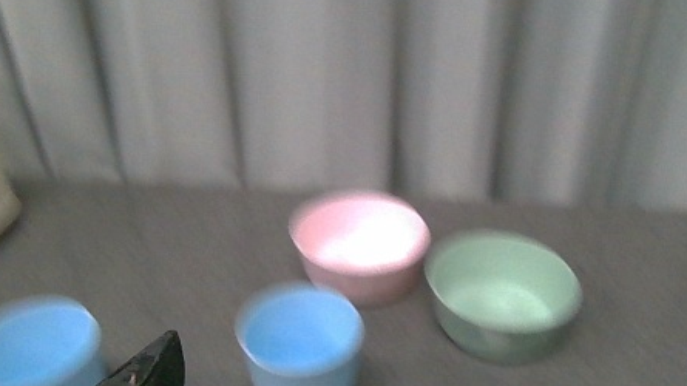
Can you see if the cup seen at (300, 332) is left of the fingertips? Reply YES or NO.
YES.
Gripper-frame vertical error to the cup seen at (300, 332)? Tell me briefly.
You'd move 8.7 inches down.
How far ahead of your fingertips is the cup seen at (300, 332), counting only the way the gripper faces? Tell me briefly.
10.0 inches.
